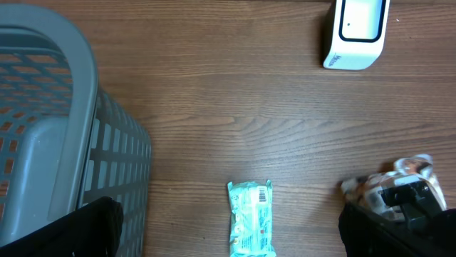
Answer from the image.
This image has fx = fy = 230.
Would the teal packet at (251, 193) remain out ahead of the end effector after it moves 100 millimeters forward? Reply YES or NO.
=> YES
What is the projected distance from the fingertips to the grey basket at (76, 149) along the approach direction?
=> approximately 59 millimeters
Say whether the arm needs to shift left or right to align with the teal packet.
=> right
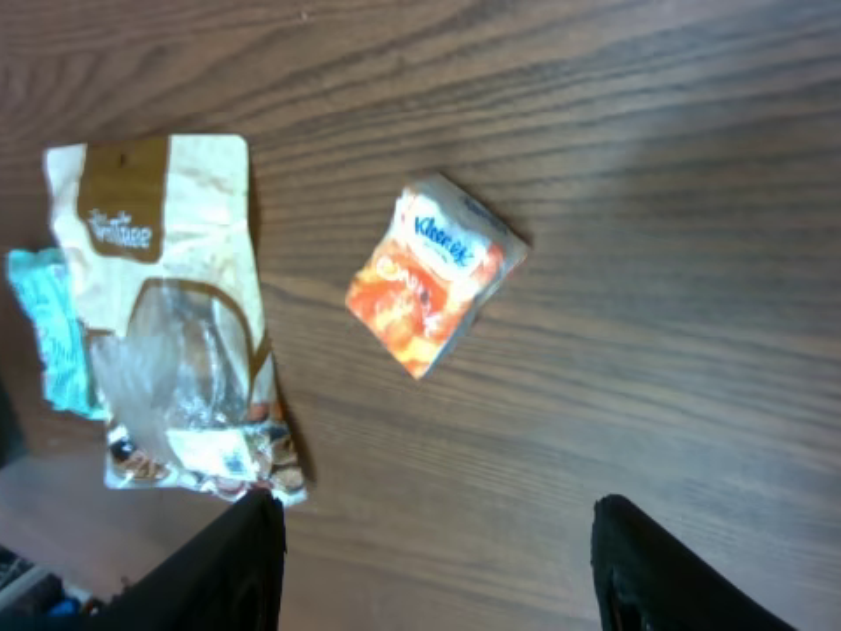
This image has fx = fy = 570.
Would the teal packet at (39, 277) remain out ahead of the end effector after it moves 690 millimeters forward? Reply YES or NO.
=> NO
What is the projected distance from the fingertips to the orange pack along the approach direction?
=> approximately 139 millimeters
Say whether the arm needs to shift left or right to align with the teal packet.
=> left
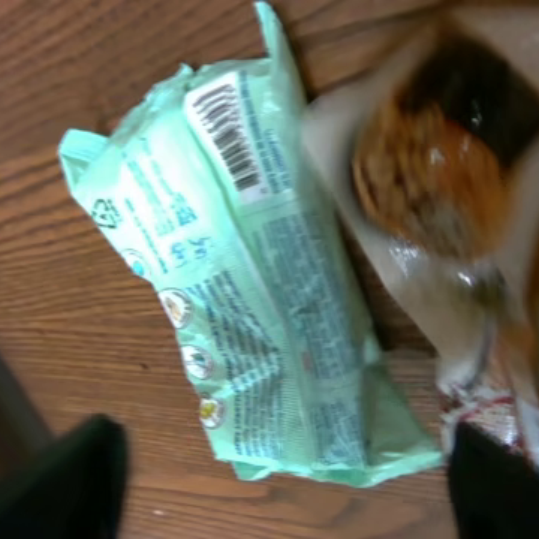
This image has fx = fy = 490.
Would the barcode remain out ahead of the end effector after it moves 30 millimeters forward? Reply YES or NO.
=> YES
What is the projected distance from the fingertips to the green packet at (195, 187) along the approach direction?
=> approximately 50 millimeters
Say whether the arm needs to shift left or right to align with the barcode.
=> left
